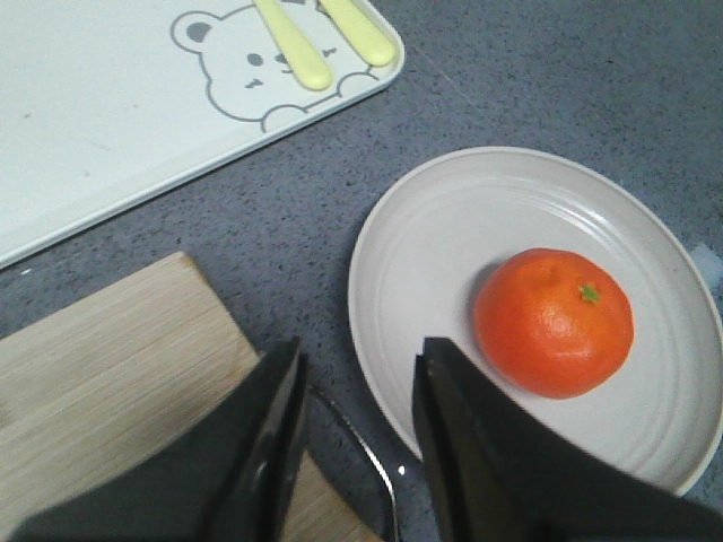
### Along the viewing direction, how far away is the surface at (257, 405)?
8.7 centimeters

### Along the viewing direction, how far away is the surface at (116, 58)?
32.8 centimeters

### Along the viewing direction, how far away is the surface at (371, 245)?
28.6 centimeters

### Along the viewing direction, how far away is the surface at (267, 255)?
29.4 centimeters

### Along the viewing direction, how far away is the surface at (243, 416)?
8.4 centimeters

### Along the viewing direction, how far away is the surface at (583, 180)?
32.7 centimeters

